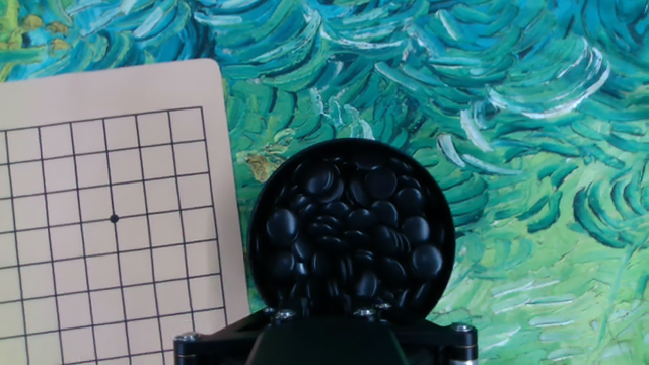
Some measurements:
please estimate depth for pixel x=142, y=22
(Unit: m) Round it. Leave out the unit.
0.33
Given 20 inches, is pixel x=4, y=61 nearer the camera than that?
yes
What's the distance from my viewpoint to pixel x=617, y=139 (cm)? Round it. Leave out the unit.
33
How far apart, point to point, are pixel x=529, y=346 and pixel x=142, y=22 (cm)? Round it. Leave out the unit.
36
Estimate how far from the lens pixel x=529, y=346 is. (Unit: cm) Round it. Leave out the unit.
33
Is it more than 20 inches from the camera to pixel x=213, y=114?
no
